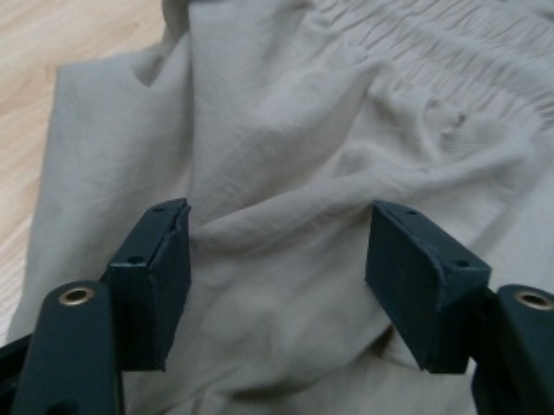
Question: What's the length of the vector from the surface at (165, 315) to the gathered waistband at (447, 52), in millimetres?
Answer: 170 mm

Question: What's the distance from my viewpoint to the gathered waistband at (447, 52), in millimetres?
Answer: 177 mm

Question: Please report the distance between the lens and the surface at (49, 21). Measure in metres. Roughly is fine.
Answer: 0.21 m

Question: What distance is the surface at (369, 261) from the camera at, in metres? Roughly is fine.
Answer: 0.10 m

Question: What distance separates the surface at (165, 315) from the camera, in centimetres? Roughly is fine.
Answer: 8 cm

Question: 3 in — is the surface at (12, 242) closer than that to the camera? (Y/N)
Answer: N

